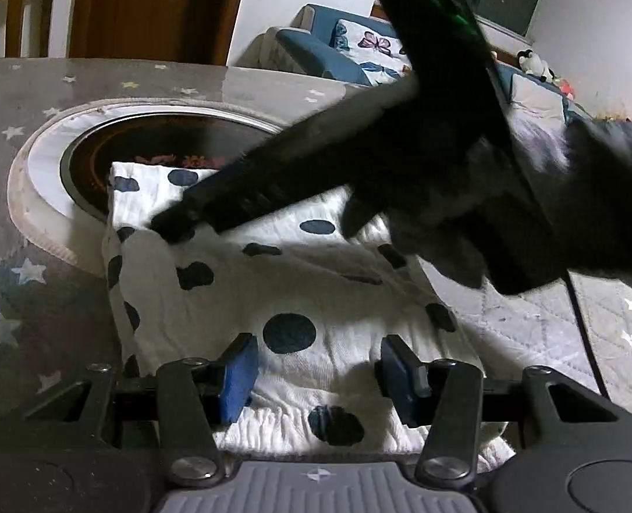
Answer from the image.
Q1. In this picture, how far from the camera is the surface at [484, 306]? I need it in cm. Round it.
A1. 29 cm

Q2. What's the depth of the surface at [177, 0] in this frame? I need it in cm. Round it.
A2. 200 cm

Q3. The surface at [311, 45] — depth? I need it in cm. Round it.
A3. 171 cm

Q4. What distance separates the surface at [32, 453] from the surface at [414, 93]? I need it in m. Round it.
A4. 0.16 m

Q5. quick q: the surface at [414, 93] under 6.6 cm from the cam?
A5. no

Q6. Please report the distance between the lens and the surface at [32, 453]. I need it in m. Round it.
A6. 0.06 m

